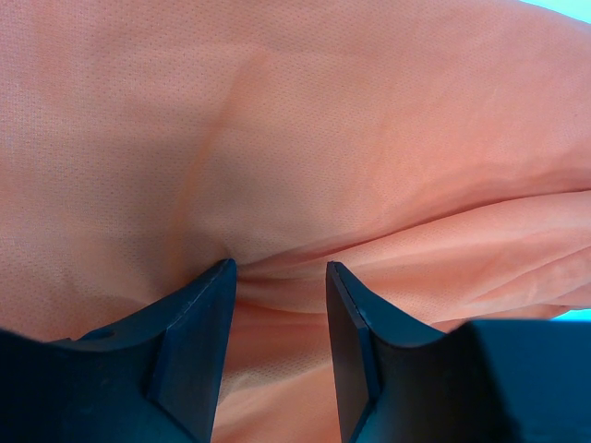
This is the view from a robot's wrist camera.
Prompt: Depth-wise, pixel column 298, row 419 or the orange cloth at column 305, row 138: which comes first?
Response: The nearer one is the orange cloth at column 305, row 138.

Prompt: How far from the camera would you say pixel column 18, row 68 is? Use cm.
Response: It's about 9.6 centimeters away.

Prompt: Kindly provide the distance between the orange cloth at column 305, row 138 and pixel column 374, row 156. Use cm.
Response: About 3.6 centimeters.

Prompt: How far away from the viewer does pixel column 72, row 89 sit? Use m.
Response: Roughly 0.104 meters.

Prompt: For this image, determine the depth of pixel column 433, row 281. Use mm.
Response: Somewhere near 188 millimeters.

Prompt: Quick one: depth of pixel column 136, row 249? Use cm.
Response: It's roughly 12.3 centimeters from the lens.

